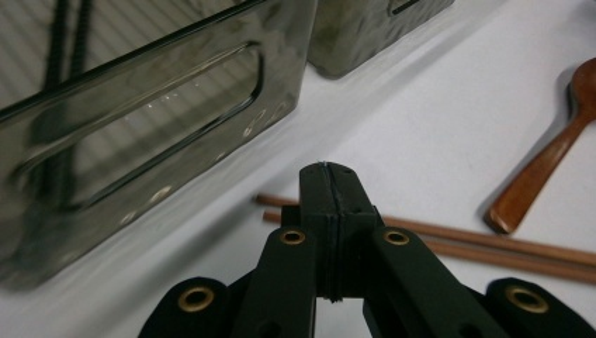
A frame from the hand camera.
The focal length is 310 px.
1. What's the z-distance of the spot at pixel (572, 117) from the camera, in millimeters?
About 189 millimeters
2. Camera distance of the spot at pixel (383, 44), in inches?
About 7.9 inches
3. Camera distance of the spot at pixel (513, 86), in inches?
About 8.2 inches
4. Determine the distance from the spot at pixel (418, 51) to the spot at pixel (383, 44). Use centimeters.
About 3.1 centimeters
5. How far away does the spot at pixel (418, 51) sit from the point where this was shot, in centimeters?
About 21.2 centimeters
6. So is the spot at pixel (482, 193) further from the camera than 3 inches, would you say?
Yes
